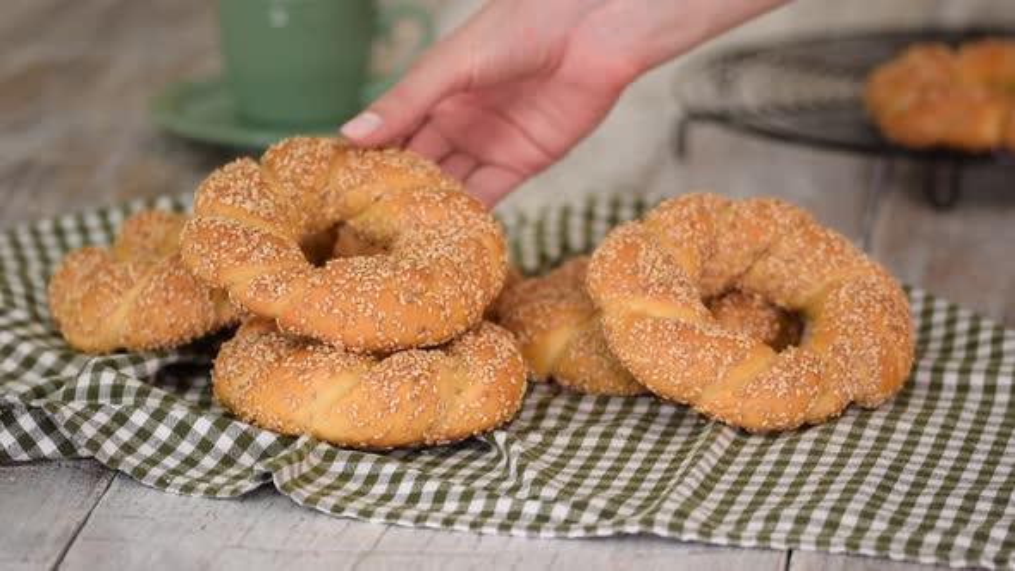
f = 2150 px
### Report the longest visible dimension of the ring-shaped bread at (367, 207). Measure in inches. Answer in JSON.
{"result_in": 4.3}

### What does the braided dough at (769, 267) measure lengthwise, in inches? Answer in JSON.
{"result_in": 4.7}

